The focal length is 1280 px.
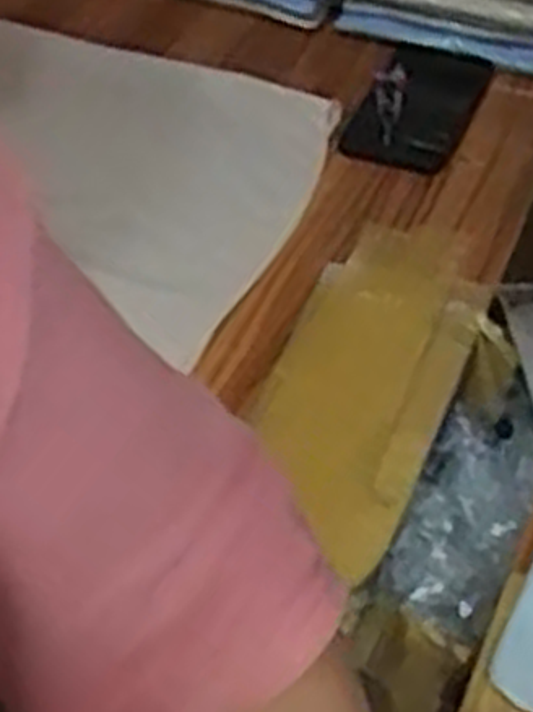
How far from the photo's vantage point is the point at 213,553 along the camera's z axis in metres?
0.383

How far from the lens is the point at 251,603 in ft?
1.296

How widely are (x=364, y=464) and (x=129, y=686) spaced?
333 mm

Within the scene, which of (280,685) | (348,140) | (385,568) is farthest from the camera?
(348,140)

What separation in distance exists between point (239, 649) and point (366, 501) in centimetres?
30.1

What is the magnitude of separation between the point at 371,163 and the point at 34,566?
665 mm

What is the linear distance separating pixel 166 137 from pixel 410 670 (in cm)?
54.2

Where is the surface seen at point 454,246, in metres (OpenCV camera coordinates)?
(0.129, -0.076, 0.877)

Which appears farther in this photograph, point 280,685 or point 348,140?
point 348,140

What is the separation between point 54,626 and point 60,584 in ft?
0.049

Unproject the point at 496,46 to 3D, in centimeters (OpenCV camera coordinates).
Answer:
(18.9, -25.4, 103.9)

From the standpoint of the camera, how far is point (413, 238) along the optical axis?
0.878m

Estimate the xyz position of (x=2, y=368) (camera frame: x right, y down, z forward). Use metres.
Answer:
(-0.057, 0.003, 0.278)

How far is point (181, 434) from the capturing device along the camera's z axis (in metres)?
0.356

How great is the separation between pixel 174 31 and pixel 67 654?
2.922 ft

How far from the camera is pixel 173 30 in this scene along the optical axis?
3.825ft

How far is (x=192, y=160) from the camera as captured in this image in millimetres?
1040

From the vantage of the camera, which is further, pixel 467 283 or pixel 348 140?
pixel 348 140

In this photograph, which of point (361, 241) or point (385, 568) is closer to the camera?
point (385, 568)

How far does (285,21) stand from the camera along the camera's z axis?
111.1cm

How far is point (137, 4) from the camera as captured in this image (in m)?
1.159

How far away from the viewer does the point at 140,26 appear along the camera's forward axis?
45.83 inches

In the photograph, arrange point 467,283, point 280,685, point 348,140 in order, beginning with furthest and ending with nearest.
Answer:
point 348,140 → point 467,283 → point 280,685
